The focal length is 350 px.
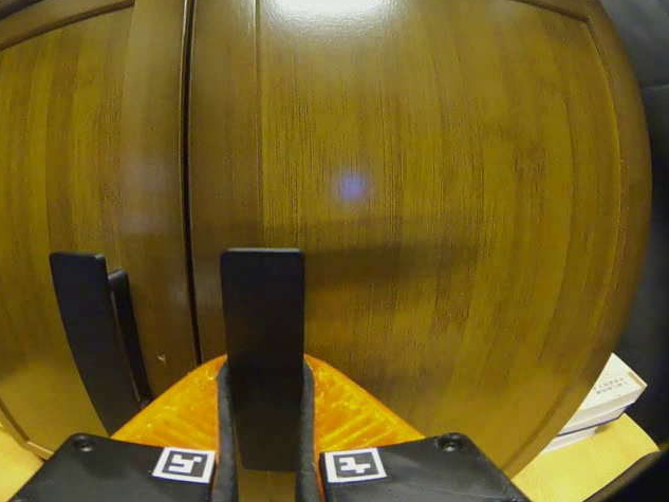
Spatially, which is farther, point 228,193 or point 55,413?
point 55,413

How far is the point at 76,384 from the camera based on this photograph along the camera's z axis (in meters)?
0.17

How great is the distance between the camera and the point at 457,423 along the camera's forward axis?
19.2cm

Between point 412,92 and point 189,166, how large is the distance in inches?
4.39

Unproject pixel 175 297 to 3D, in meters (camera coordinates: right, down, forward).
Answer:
(-0.078, 0.028, 0.155)

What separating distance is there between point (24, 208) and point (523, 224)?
0.28m

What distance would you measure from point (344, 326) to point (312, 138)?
0.332ft

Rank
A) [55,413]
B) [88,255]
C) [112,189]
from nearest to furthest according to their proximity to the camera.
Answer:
[88,255] → [112,189] → [55,413]

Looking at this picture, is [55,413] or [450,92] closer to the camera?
[450,92]

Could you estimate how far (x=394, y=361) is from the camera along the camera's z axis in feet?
0.56

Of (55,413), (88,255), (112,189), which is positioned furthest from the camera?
(55,413)

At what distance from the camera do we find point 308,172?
0.14 m

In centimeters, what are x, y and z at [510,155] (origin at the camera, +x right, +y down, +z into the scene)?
(9.1, -5.0, 14.8)

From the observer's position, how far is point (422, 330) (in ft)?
0.55

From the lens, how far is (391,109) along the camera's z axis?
0.14m

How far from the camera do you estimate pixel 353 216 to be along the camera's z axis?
0.495ft

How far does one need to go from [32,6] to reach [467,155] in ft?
0.97

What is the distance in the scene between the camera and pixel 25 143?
0.12m

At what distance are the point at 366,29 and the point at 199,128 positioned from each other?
3.85 inches

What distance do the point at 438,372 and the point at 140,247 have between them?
17.7 cm

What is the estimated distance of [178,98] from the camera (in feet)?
0.43

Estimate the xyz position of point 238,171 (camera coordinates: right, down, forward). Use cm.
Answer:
(-4.2, -4.0, 14.2)
